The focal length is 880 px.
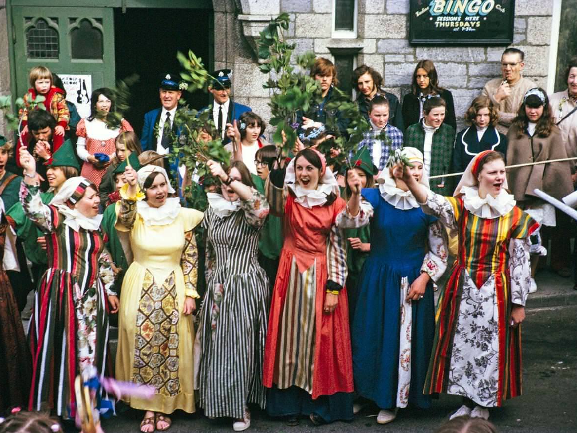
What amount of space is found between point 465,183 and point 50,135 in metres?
3.46

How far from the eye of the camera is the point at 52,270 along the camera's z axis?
543 cm

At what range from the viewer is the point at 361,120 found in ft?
17.0

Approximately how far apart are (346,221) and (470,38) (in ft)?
15.0

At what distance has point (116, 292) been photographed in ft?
18.7

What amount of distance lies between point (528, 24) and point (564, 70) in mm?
718

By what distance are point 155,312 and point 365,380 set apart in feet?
4.58

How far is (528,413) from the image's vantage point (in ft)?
19.1

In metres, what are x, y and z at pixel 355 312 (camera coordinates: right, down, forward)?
(0.43, 0.61, 5.68)

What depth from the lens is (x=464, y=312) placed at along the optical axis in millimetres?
5487

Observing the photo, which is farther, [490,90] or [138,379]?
[490,90]

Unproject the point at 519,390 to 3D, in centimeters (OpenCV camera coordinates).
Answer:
(145, 110, 560)

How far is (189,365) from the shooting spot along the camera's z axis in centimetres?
566

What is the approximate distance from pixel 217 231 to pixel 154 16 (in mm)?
8331

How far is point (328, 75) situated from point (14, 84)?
139 inches

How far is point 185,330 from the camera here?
5.63 m

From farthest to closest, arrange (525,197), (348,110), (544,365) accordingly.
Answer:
1. (525,197)
2. (544,365)
3. (348,110)

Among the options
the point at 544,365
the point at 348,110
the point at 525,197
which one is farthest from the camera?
the point at 525,197

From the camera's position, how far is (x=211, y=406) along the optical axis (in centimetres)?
552

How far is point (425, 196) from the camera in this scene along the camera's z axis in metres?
5.28

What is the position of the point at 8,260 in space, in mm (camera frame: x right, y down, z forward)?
(-1819, 285, 5725)

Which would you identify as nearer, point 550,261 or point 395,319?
point 395,319

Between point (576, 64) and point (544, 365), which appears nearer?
point (544, 365)
